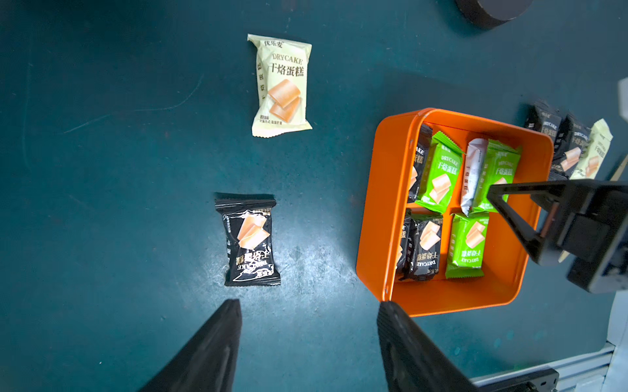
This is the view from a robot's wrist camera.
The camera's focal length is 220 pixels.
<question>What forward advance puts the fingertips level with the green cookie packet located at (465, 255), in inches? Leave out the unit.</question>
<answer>5.8</answer>
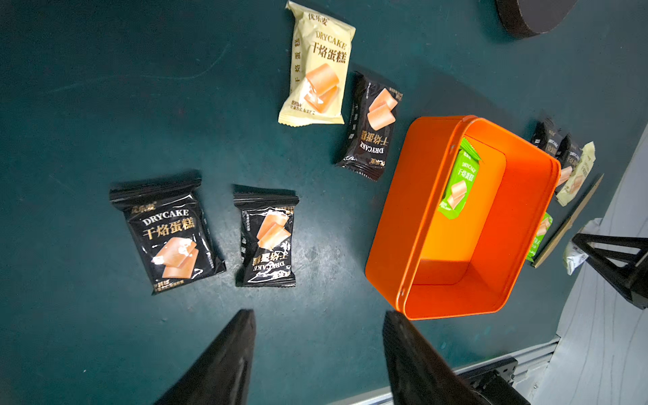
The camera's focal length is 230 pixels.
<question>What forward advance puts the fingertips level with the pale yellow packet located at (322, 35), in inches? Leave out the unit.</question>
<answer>5.1</answer>
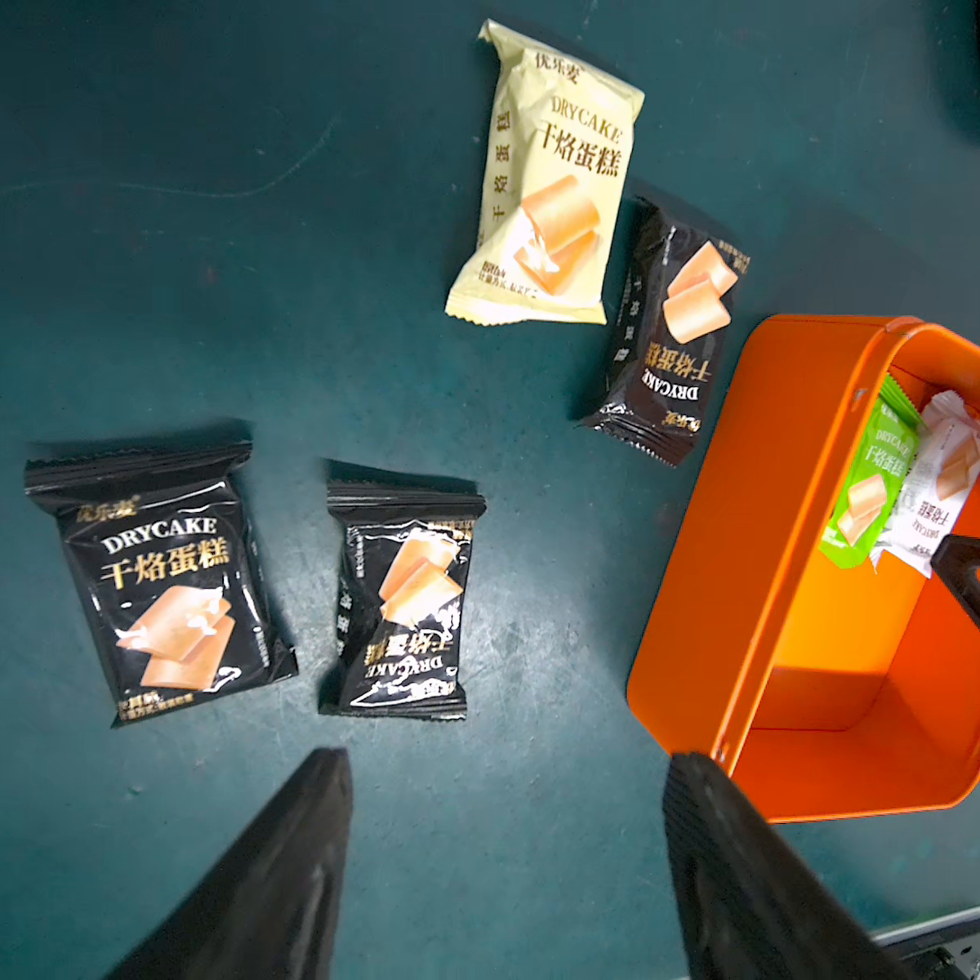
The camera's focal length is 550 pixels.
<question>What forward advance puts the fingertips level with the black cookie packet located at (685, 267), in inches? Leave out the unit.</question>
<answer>5.4</answer>
